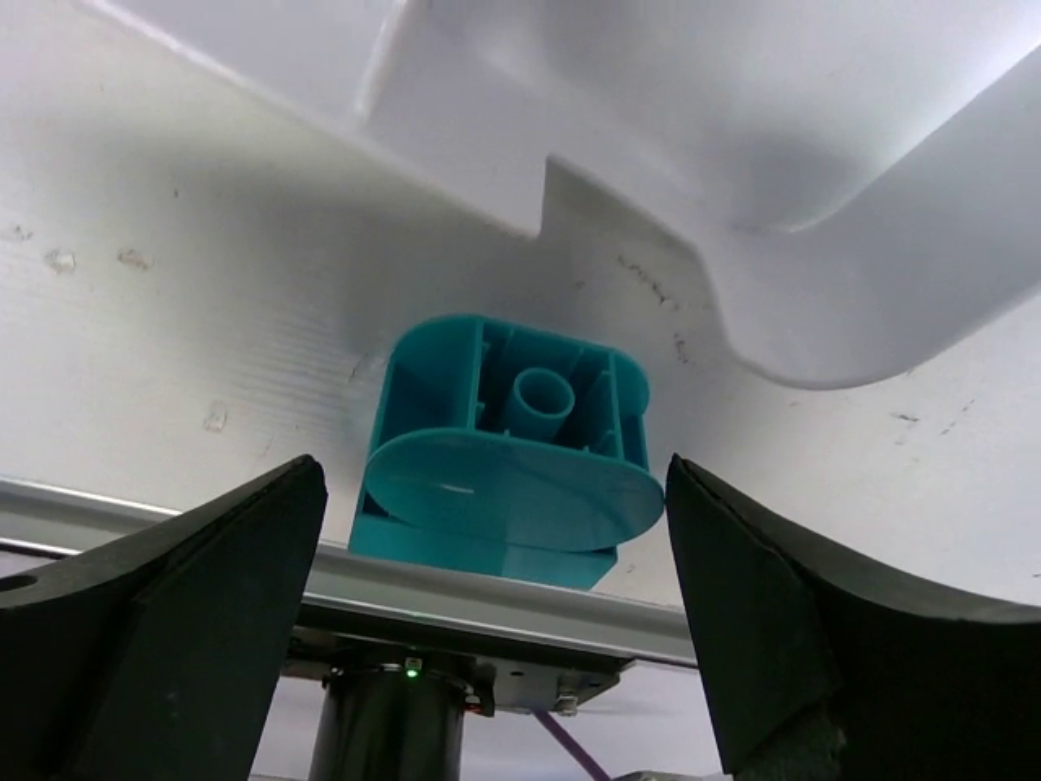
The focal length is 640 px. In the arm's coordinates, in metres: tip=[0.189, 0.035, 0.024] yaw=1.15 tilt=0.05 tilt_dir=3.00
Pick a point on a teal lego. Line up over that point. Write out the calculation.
Teal lego: at (508, 448)
Spot straight below the gripper: (493, 470)
Gap right in the picture ~ 0.004 m
Gap up in the picture ~ 0.027 m
Picture right, in the arm's axes = (cos(yaw), sin(yaw)) = (cos(1.15), sin(1.15)) = (0.408, 0.913)
Picture up, in the arm's axes = (-sin(yaw), cos(yaw)) = (-0.913, 0.408)
Move = gap right * picture right + gap up * picture up = 0.004 * (0.408, 0.913) + 0.027 * (-0.913, 0.408) = (-0.023, 0.015) m
Target = tip + move = (0.189, 0.035) + (-0.023, 0.015) = (0.166, 0.050) m
Distance to move = sqrt((-0.023)**2 + 0.015**2) = 0.027 m
Lined up to begin with (within 0.02 m)? 0.027 >= 0.02, so no
